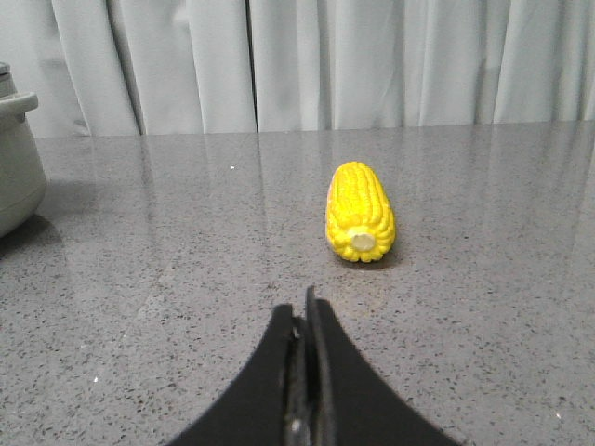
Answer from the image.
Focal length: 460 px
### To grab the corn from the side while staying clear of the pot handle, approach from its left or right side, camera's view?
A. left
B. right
B

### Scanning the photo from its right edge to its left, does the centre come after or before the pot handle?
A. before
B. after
A

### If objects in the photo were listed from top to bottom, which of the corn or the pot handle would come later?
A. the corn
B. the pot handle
A

